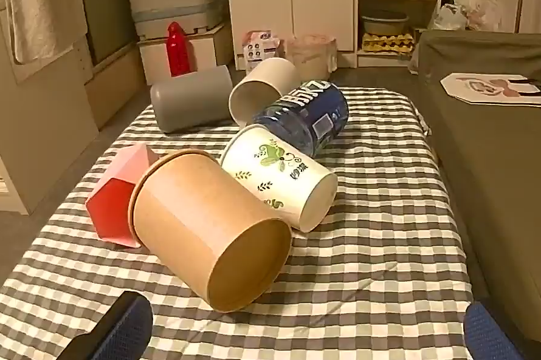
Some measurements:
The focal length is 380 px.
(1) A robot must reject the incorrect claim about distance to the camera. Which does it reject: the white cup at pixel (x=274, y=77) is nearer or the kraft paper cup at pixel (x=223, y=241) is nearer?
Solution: The white cup is nearer.
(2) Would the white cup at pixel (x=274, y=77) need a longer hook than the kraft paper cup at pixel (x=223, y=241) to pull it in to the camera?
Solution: Yes.
